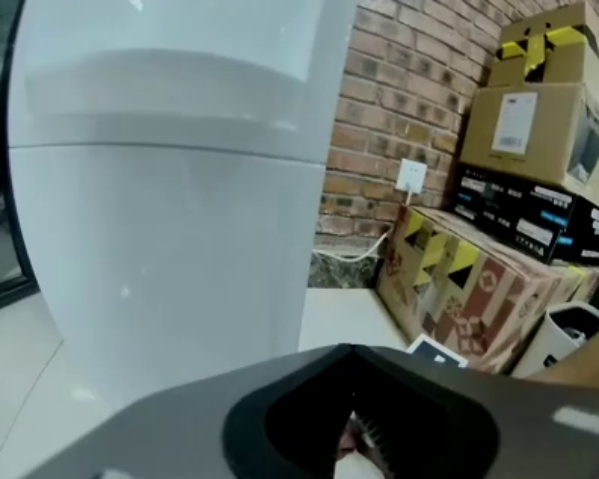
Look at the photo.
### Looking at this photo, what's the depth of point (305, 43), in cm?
Approx. 13.4 centimeters.

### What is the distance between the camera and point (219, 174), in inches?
Approx. 7.8 inches.

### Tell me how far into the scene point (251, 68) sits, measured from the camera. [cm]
Approx. 13.3 centimeters.

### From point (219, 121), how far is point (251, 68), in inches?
Approx. 1.6 inches.

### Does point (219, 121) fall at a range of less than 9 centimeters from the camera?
No.

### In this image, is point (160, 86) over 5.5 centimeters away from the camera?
Yes.

